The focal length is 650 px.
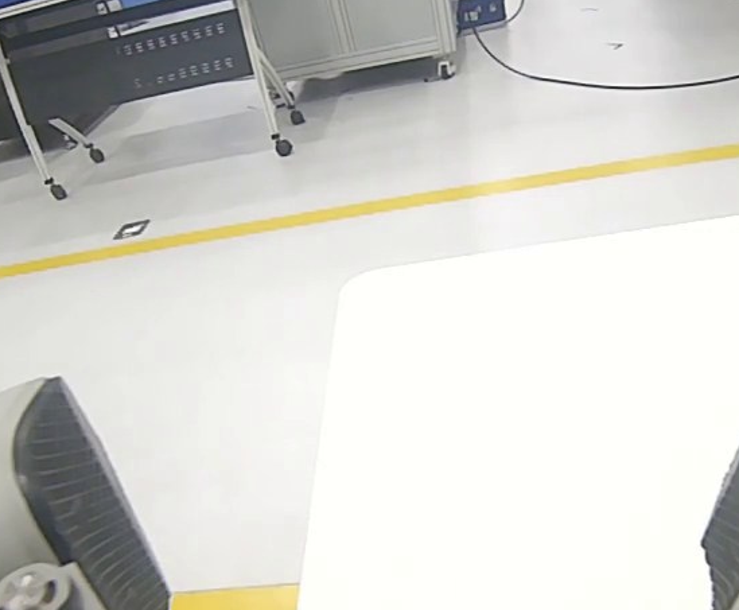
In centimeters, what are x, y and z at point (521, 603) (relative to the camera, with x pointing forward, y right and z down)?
(28.5, 7.2, 14.1)

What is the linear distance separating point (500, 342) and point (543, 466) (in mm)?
111

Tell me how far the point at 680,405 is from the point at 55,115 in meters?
3.295

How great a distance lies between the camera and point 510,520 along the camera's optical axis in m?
0.322

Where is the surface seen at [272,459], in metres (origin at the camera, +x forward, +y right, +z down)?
(1.411, -0.214, 0.339)

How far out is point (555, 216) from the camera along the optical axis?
6.425 ft

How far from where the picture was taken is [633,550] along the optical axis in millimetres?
292

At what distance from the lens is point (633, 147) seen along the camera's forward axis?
220.3 centimetres

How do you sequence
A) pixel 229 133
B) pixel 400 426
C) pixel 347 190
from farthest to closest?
pixel 229 133 > pixel 347 190 > pixel 400 426

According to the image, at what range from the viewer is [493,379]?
409 mm

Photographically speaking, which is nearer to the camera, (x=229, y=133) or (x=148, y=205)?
(x=148, y=205)

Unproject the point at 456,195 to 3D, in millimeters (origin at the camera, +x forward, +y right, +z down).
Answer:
(2213, 295, -360)

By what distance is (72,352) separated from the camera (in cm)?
198.3

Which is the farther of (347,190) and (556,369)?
(347,190)

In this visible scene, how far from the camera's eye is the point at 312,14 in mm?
3219

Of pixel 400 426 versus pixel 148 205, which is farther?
pixel 148 205

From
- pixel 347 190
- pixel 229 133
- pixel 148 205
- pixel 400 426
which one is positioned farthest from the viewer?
pixel 229 133

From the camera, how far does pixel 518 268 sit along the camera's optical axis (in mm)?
498

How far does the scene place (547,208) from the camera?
200.8 centimetres

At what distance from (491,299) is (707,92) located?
2.407 meters

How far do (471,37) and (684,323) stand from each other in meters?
3.511

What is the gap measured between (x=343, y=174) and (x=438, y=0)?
115.0 centimetres

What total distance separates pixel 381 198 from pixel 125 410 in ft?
3.682
